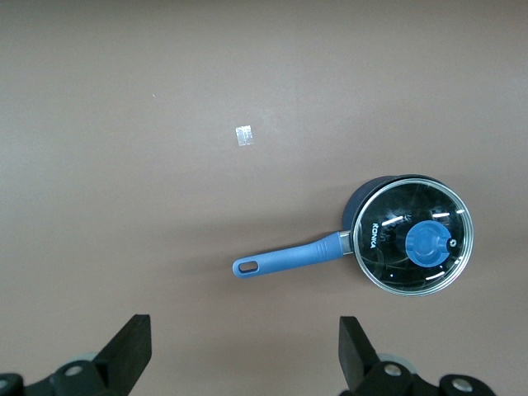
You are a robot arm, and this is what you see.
Relative to the blue handle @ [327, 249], the blue knob is on the right in the image.
On the horizontal axis of the image, the lid is positioned relative to the gripper on the right.
